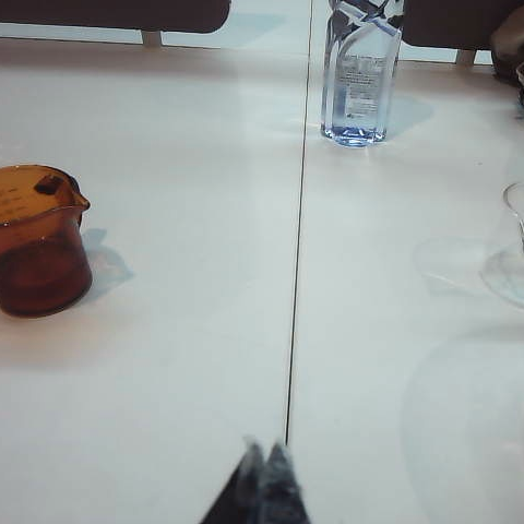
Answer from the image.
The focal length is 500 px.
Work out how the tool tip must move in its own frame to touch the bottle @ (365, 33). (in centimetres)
The bottle @ (365, 33) is 4.1 centimetres to the right, 2.9 centimetres up and 36.3 centimetres forward.

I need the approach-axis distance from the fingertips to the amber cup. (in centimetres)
Still 14.7 centimetres.

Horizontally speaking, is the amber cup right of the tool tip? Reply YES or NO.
NO.

